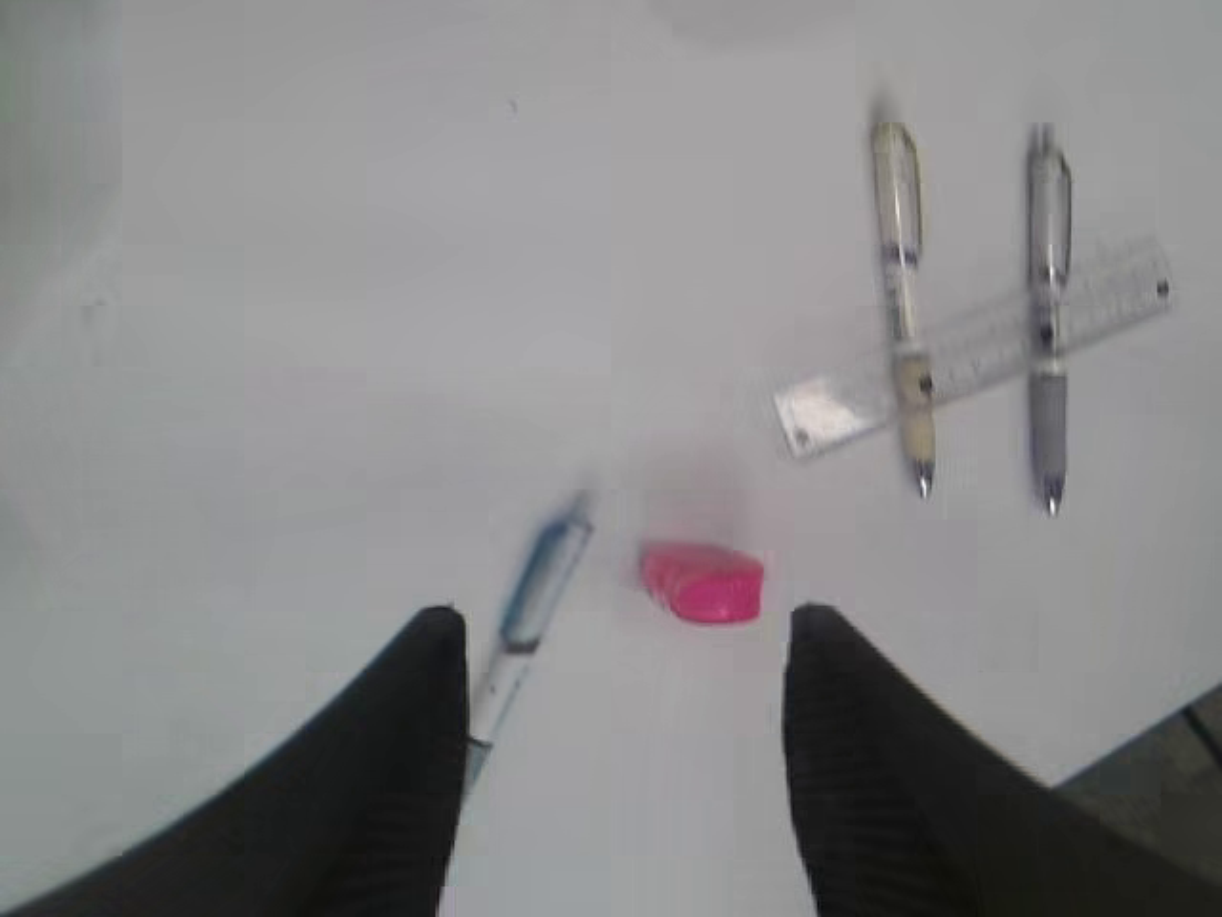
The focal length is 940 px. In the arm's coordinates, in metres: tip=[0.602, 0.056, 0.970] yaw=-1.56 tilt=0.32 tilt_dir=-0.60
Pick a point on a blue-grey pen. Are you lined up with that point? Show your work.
Blue-grey pen: pixel (1051, 180)
Spot straight below the gripper: (511, 453)
Offset right in the picture ≈ 0.191 m
Offset up in the picture ≈ 0.096 m
Picture right, in the arm's axes = (cos(yaw), sin(yaw)) = (cos(-1.56), sin(-1.56)) = (0.011, -1.000)
Picture up, in the arm's axes = (-sin(yaw), cos(yaw)) = (1.000, 0.011)
Move = offset right · picture right + offset up · picture up = 0.191 · (0.011, -1.000) + 0.096 · (1.000, 0.011) = (0.098, -0.190) m
Goal = tip + move = (0.602, 0.056) + (0.098, -0.190) = (0.700, -0.134) m
Length of the move = √(0.098² + (-0.190)²) = 0.214 m
Lined up (within 0.02 m)? 0.214 ≥ 0.02, so no
